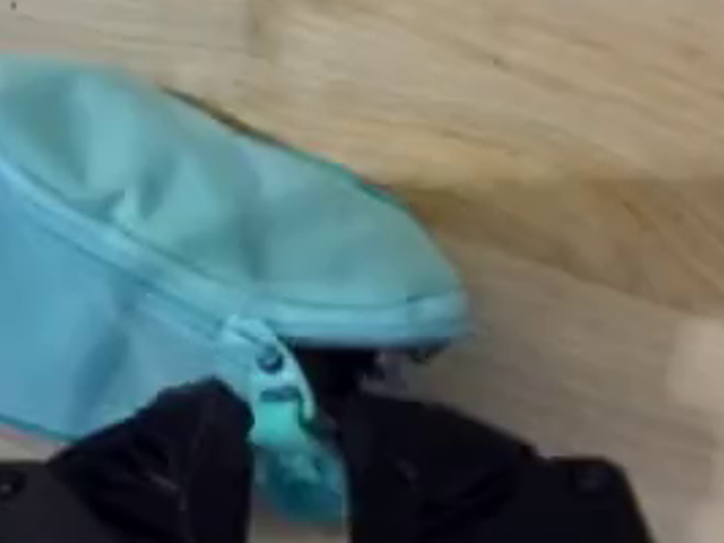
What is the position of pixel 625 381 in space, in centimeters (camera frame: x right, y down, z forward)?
(7.0, 3.0, 27.0)

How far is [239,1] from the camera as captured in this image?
27.4 centimetres

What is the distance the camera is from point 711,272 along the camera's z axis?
0.884 feet

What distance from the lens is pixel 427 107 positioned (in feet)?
0.893

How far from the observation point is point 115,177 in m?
0.202

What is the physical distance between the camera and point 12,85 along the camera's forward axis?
0.203m

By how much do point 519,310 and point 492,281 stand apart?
0.43 inches

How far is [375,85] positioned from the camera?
0.273 m

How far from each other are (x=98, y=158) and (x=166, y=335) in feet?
0.136

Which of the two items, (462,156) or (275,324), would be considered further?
(462,156)

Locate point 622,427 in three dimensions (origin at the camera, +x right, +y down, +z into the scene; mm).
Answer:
(69, 42, 270)

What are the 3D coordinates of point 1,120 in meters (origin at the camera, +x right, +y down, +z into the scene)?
(-0.073, -0.031, 0.199)

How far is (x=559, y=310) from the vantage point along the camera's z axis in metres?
0.270

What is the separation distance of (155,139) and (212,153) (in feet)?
0.042

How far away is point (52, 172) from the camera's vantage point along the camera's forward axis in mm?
199

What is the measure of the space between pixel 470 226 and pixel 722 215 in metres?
0.065

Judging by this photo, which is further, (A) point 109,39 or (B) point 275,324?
(A) point 109,39

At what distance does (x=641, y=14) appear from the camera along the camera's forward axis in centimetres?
27.1

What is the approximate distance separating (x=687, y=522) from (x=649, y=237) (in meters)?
0.077

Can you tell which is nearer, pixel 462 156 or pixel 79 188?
pixel 79 188
